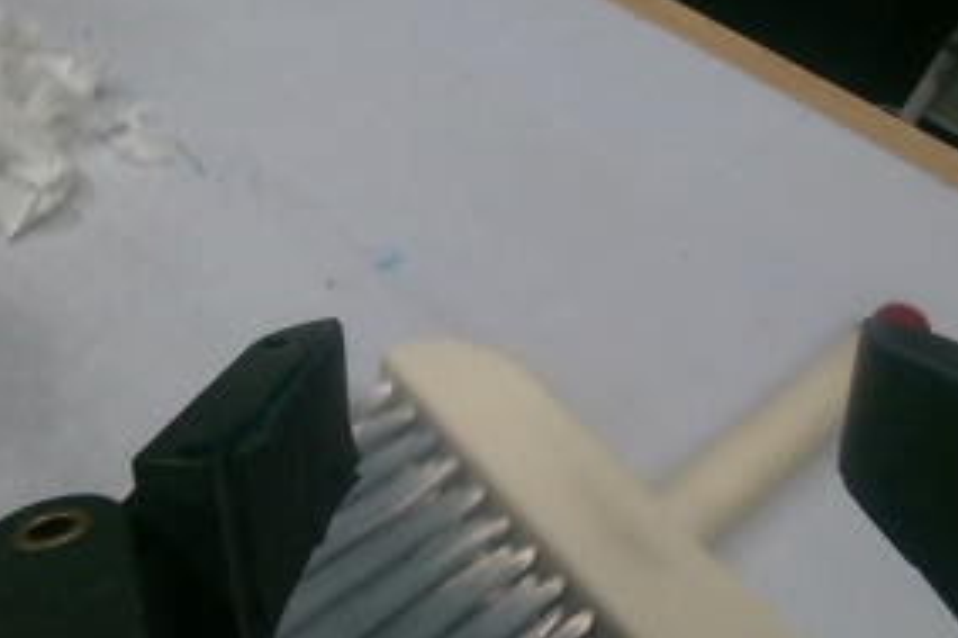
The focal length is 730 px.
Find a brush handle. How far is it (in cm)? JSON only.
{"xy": [740, 470], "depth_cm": 22.2}
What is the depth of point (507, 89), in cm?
34.6
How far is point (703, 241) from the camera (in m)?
0.298
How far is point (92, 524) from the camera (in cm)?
6.6
